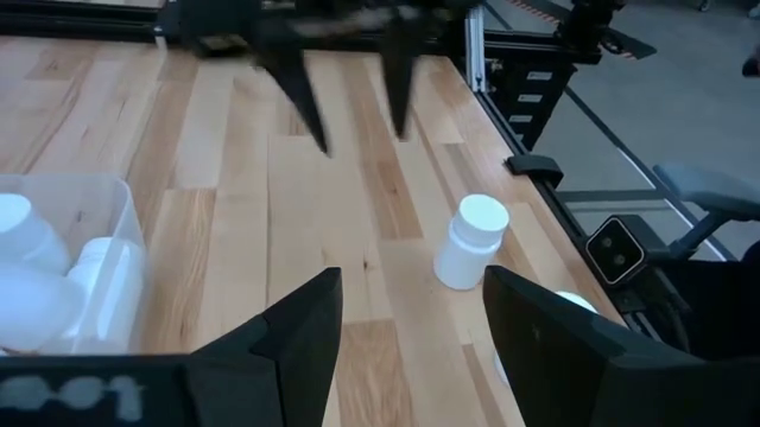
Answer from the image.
**Question:** How much is the width of the bottle cap at (481, 218)?
**Answer:** 3 centimeters

